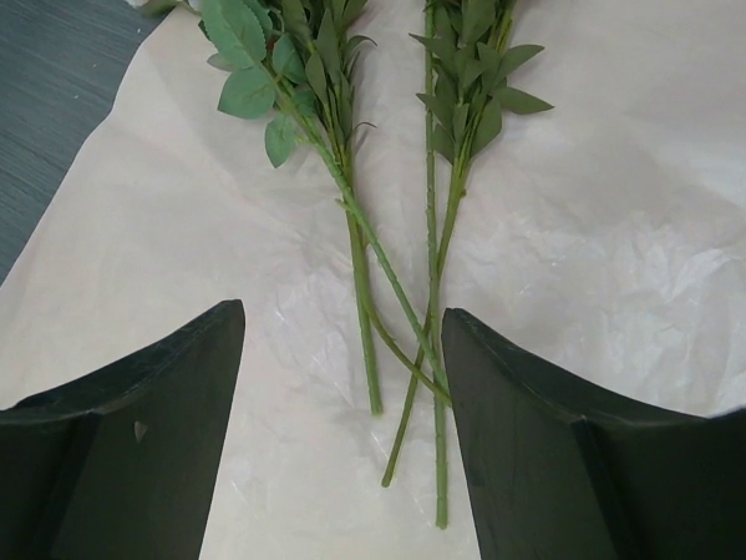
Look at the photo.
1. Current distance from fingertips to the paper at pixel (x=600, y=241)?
7.5 inches
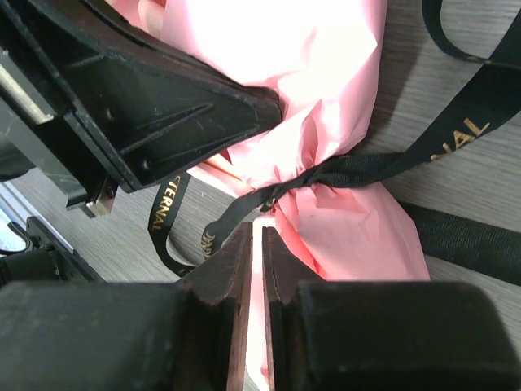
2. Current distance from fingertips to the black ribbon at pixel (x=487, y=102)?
4.8 inches
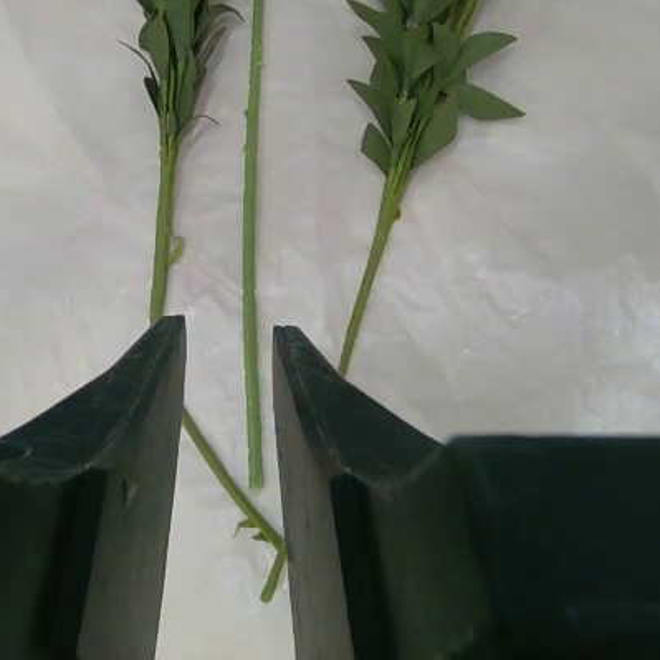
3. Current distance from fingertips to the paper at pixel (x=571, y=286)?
7.4 inches
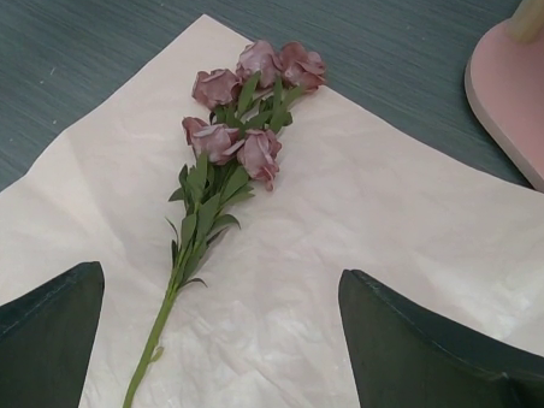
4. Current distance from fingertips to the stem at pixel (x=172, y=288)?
9.4 inches
